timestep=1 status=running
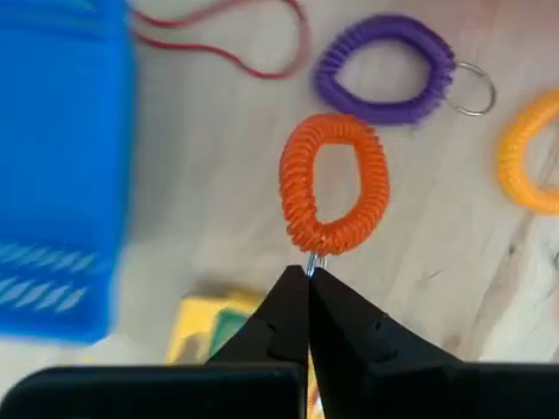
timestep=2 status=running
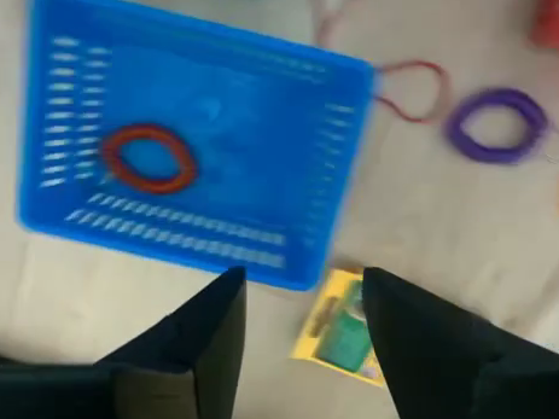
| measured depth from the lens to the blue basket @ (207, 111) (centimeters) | 23.1 |
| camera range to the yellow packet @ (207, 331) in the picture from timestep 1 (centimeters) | 17.7 |
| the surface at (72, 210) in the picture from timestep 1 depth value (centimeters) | 17.1 |
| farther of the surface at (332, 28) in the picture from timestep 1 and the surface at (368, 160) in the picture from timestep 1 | surface at (332, 28) in the picture from timestep 1 |
